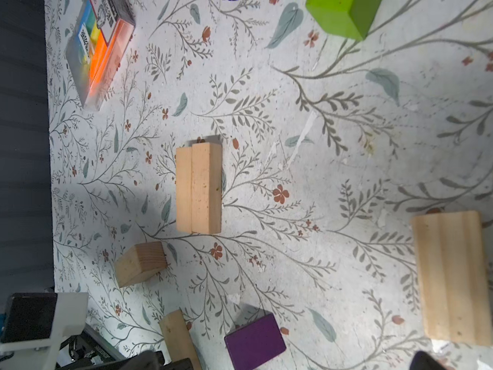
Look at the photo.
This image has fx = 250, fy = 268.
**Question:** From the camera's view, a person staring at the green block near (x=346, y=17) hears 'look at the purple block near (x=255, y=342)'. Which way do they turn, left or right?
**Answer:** Left

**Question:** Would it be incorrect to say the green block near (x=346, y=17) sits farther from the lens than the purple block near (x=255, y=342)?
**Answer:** Yes

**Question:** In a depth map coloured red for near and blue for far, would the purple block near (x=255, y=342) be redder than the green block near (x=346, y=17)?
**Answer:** No

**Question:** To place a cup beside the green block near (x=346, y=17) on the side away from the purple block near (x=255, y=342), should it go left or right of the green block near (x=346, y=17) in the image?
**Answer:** Right

